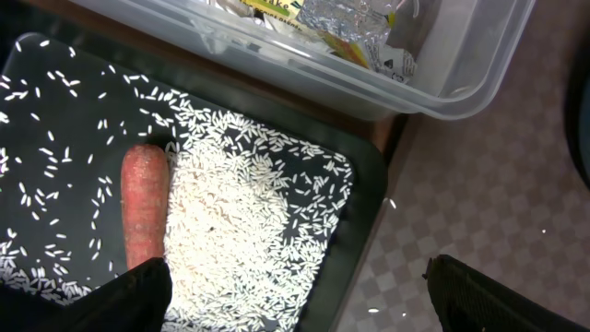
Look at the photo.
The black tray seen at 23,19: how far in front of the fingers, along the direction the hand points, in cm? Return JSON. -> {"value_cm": 14.7}
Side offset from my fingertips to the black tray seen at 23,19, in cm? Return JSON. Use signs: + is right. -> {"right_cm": -18.0}
